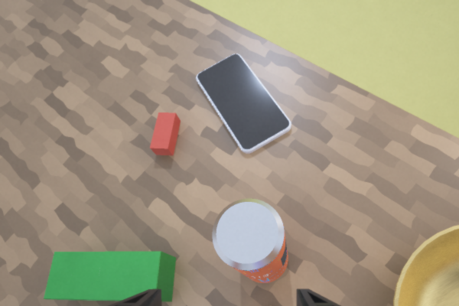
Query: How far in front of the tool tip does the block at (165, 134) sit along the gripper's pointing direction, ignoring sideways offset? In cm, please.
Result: 28 cm
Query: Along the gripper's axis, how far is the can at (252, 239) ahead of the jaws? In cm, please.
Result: 10 cm
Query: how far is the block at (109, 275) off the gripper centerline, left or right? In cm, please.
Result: Left 13 cm
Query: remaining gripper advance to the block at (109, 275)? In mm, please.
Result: 187 mm
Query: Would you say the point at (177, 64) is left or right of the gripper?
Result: Left
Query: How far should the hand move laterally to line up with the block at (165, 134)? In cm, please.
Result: Left 10 cm
